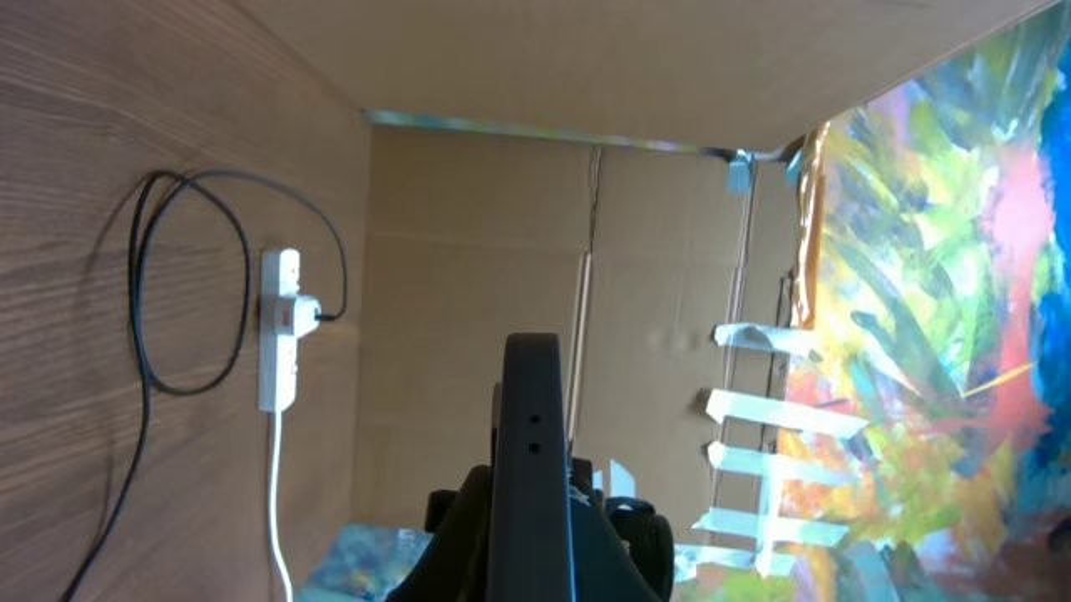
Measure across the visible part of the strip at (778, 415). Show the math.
Actual size ≈ 31.9 cm
Opposite edges: (709, 404), (861, 429)
Size in the image = √((861 − 709)² + (429 − 404)²) = 154 px
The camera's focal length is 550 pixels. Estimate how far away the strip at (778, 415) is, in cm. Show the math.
Distance from the camera = focal length × actual size ÷ size in the image = 550 × 31.9 ÷ 154 = 113.9 cm
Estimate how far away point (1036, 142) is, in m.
1.058
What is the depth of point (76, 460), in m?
0.405
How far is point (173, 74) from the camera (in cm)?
47.6
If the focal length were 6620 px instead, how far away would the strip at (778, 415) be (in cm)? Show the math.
Distance from the camera = focal length × actual size ÷ size in the image = 6620 × 31.9 ÷ 154 = 1371.3 cm
